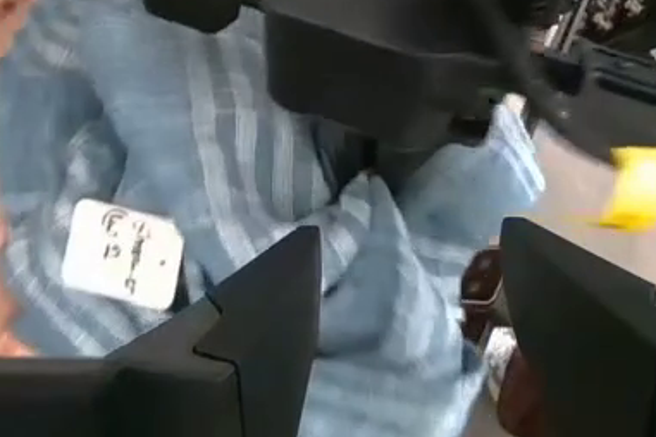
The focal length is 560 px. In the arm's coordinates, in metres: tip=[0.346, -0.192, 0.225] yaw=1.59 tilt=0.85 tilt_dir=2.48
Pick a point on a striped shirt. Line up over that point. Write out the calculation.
Striped shirt: pixel (145, 147)
Going straight down, the gripper lands at: (121, 285)
Error right in the image ≈ -0.018 m, after correcting for the viewing angle (in raw pixels, the point is right of the landing spot)
Error up in the image ≈ 0.049 m
Image right, in the arm's axes = (cos(yaw), sin(yaw)) = (cos(1.59), sin(1.59)) = (-0.019, 1.000)
Image up, in the arm's axes = (-sin(yaw), cos(yaw)) = (-1.000, -0.019)
Move = error right · image right + error up · image up = -0.018 · (-0.019, 1.000) + 0.049 · (-1.000, -0.019) = (-0.049, -0.019) m
New position = tip + move = (0.346, -0.192) + (-0.049, -0.019) = (0.297, -0.211) m
Length of the move = √((-0.049)² + (-0.019)²) = 0.053 m
Lined up to begin with (within 0.02 m)? 0.053 ≥ 0.02, so no
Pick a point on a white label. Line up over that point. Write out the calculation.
White label: pixel (126, 255)
Going straight down, the gripper lands at: (121, 285)
Error right in the image ≈ -0.016 m
Error up in the image ≈ 0.009 m
Image right, in the arm's axes = (cos(yaw), sin(yaw)) = (cos(1.59), sin(1.59)) = (-0.019, 1.000)
Image up, in the arm's axes = (-sin(yaw), cos(yaw)) = (-1.000, -0.019)
Move = error right · image right + error up · image up = -0.016 · (-0.019, 1.000) + 0.009 · (-1.000, -0.019) = (-0.009, -0.016) m
New position = tip + move = (0.346, -0.192) + (-0.009, -0.016) = (0.337, -0.208) m
Length of the move = √((-0.009)² + (-0.016)²) = 0.018 m
Lined up to begin with (within 0.02 m)? 0.018 < 0.02, so yes
